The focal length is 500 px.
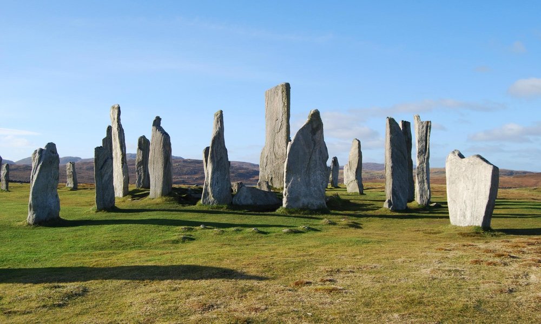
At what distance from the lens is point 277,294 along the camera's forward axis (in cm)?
930

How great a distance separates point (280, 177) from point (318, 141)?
9.51 m

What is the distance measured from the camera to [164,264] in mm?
12172

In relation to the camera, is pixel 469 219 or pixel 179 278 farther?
pixel 469 219

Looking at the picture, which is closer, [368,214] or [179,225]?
[179,225]

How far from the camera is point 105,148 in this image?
22.7 m

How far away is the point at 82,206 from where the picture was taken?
85.3 ft

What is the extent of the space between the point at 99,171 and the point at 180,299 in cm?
1460

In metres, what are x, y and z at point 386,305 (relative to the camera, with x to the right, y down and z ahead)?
(1.94, 2.41, 8.34)

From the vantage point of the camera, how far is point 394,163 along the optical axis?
23.7 m

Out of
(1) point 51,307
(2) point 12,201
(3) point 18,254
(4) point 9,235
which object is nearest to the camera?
(1) point 51,307

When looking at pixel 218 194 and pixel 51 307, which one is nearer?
pixel 51 307

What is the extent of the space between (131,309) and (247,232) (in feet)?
29.4

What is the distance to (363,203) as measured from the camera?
28.0 m

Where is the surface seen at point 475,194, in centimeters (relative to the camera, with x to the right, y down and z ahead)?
(702, 110, 1700)

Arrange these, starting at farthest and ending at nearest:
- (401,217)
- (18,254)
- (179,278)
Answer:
(401,217), (18,254), (179,278)

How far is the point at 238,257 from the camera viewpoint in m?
12.9

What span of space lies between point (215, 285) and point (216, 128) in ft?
51.3

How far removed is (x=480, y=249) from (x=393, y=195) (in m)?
10.2

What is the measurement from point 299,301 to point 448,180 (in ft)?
38.4

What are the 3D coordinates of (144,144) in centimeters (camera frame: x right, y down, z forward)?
(-888, -124, 3512)

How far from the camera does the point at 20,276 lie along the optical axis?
37.3ft

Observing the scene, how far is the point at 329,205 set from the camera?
2559 cm
